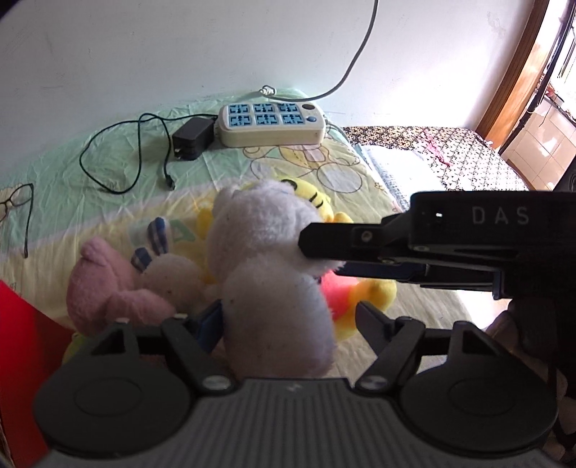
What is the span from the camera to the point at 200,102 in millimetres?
456

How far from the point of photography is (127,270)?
0.15 m

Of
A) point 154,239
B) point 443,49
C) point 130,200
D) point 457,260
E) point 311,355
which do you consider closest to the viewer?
point 457,260

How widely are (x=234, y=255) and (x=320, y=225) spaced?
0.05 m

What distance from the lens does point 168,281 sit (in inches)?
7.00

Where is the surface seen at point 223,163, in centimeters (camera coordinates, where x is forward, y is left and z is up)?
(36.1, 10.5, 10.9)

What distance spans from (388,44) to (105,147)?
26.13 inches

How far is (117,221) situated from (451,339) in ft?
1.15

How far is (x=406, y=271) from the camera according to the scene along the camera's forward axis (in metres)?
0.15

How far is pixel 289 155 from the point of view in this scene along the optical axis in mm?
387

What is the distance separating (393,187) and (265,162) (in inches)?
11.77

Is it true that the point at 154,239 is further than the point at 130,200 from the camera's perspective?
No

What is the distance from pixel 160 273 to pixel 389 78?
0.71 meters

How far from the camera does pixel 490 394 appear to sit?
45 millimetres

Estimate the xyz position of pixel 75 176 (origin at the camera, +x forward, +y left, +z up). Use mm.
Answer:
(314, 359, 102)

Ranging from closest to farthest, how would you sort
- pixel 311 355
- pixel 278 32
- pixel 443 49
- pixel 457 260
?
pixel 457 260
pixel 311 355
pixel 278 32
pixel 443 49

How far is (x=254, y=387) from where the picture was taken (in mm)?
58

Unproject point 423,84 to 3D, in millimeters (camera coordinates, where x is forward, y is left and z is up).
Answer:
(653, -387, 473)

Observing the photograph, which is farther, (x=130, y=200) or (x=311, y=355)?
(x=130, y=200)

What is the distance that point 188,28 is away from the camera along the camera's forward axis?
1.089ft

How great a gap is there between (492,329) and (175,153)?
412 mm

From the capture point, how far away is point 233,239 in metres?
0.14
